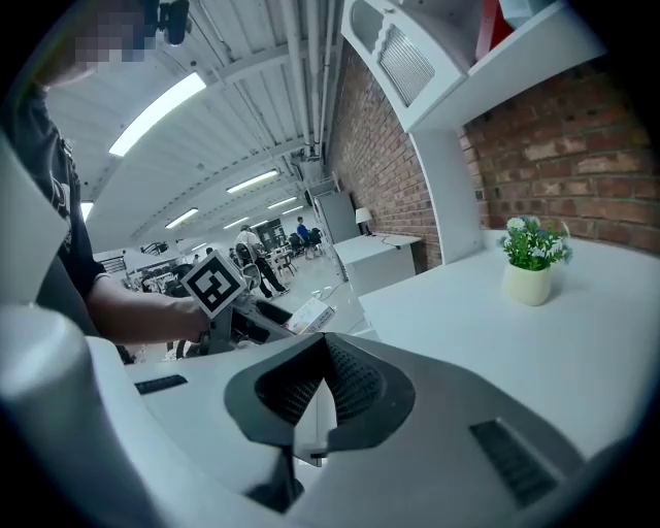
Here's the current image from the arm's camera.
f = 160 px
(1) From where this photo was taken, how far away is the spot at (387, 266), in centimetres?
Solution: It's 108.4 centimetres away.
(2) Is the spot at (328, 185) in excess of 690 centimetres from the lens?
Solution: no
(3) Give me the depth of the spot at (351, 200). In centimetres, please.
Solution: Maybe 249.2 centimetres.
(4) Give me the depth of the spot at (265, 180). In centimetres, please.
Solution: The depth is 360.0 centimetres.
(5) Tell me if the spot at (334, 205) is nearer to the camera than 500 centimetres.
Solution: yes
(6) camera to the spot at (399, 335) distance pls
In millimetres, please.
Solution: I'd say 309 millimetres.
